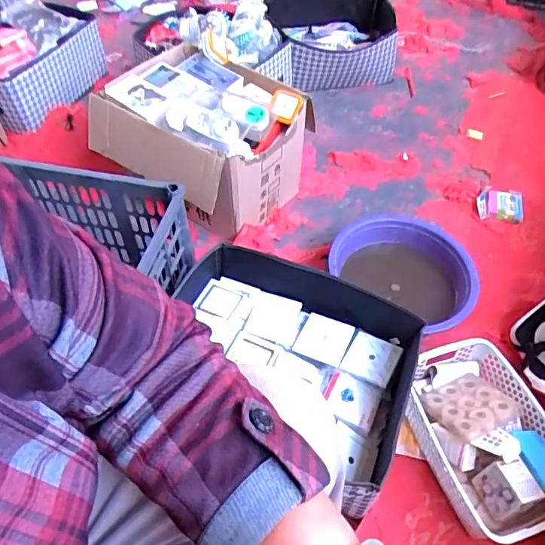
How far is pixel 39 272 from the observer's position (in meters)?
0.24

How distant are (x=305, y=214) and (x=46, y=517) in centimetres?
100.2

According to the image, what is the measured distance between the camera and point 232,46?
1438 mm

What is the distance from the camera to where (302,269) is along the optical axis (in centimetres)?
83.7

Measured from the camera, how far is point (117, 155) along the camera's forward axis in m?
1.08

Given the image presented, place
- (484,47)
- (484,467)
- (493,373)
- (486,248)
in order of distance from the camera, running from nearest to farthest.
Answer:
(484,467) → (493,373) → (486,248) → (484,47)

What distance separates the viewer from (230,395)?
0.31 metres

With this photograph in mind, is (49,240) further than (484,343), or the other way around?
(484,343)

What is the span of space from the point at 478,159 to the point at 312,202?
498 millimetres

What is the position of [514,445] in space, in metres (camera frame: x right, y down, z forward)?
(0.380, 0.271, 0.740)

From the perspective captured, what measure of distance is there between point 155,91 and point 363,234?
572 millimetres

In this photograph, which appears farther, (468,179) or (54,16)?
(54,16)

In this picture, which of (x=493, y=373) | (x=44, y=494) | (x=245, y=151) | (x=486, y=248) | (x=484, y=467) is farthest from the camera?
(x=486, y=248)

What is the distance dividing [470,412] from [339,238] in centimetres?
41.7

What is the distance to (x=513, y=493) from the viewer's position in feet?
2.26

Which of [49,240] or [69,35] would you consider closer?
[49,240]

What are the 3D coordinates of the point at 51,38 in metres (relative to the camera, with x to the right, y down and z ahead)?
(-0.706, -0.749, 1.507)

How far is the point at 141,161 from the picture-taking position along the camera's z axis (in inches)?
41.06

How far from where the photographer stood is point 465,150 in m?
1.36

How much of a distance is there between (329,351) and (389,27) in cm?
124.6

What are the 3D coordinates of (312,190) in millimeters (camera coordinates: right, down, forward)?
(111, -227, 1299)

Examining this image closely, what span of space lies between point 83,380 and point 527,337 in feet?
2.94

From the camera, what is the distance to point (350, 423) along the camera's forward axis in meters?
0.75
